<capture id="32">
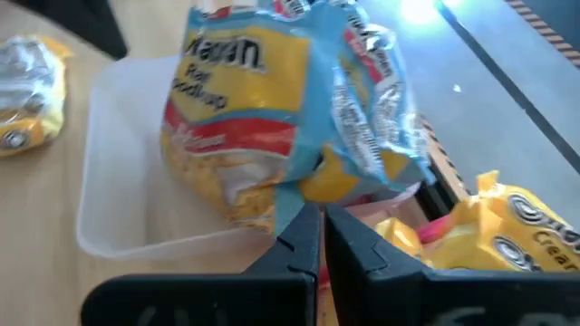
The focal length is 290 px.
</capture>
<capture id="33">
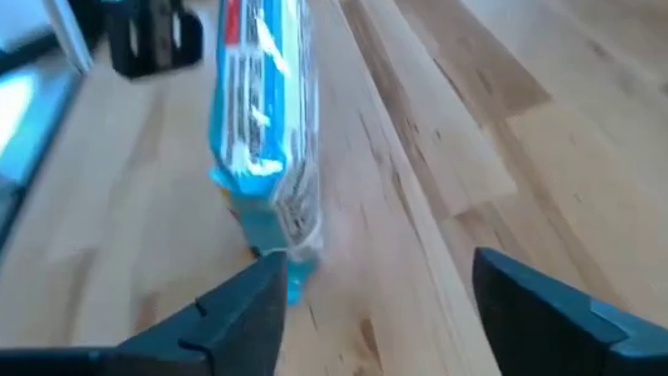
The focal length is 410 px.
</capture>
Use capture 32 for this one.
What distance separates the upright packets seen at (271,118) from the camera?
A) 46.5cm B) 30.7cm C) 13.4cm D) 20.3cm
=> C) 13.4cm
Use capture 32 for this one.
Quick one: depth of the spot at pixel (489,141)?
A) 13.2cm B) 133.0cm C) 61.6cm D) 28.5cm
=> B) 133.0cm
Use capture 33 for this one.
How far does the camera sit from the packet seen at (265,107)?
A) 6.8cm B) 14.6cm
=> B) 14.6cm
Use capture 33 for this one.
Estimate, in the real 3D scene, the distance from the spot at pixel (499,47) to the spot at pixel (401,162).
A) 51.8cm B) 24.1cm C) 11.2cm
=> C) 11.2cm
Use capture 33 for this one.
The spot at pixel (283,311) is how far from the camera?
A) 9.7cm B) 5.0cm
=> A) 9.7cm
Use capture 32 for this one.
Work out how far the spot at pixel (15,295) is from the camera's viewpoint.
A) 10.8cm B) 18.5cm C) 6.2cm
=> B) 18.5cm
